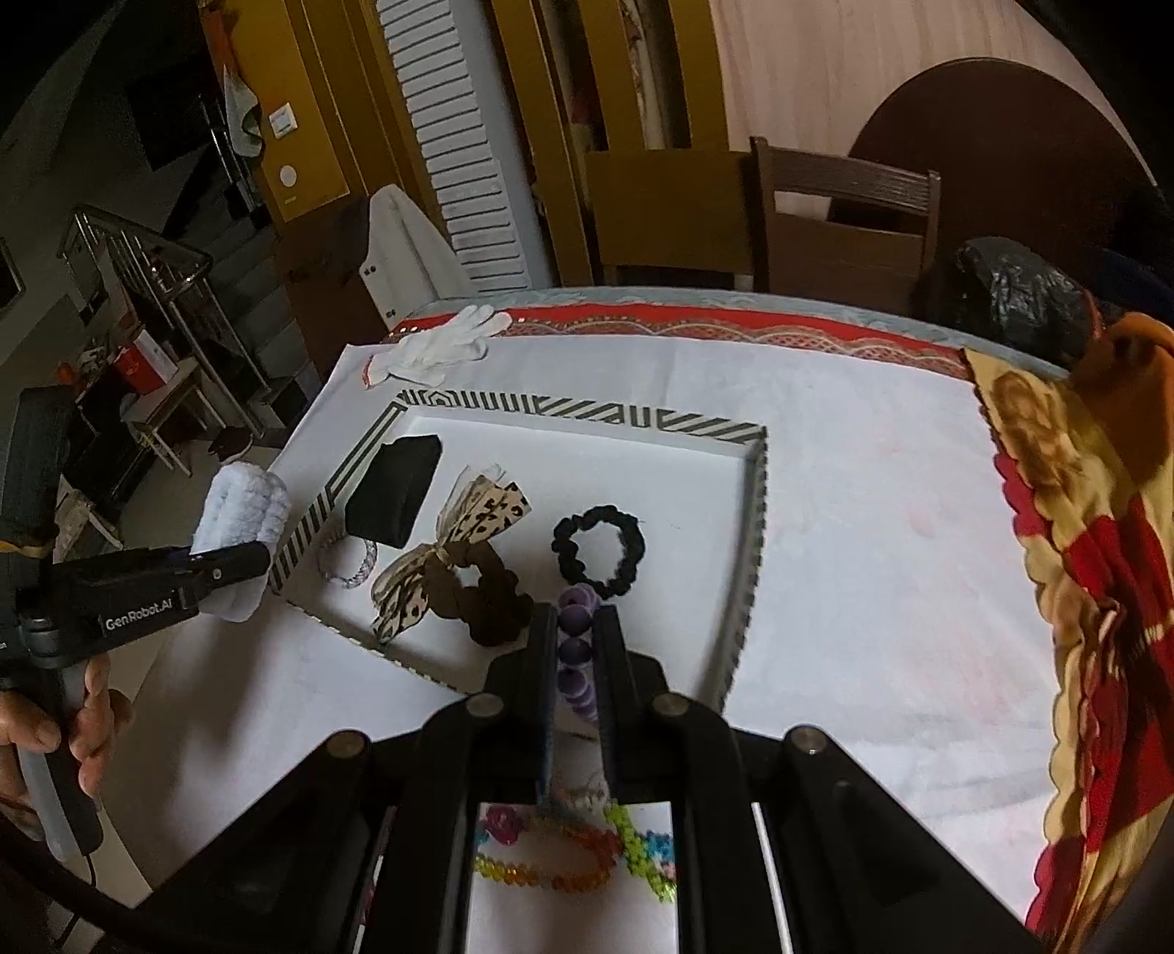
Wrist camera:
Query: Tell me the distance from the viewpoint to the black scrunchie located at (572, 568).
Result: approx. 0.286 m
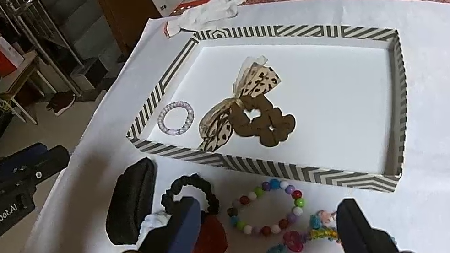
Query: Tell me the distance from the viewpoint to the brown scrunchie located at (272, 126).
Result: approx. 0.315 m
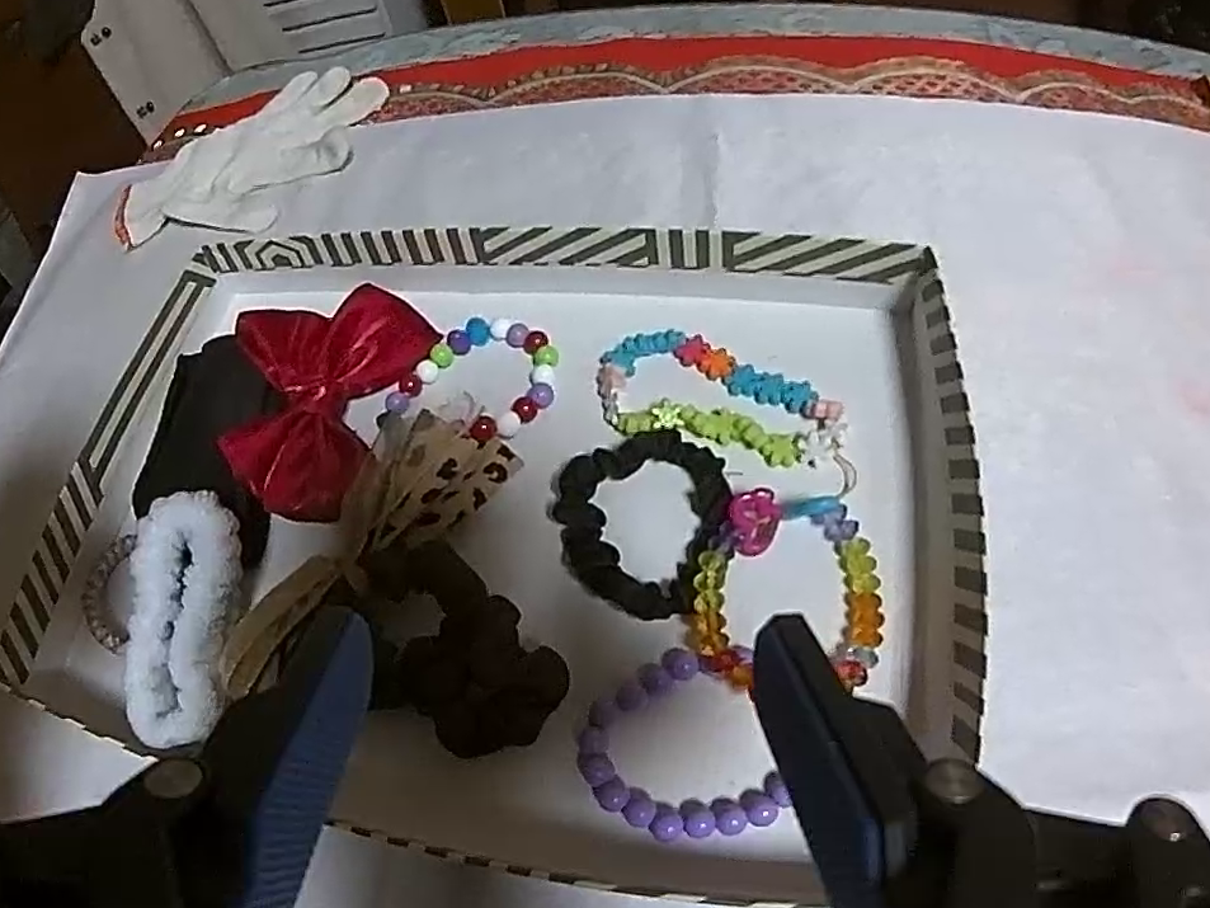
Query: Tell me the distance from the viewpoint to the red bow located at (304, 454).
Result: approx. 0.275 m
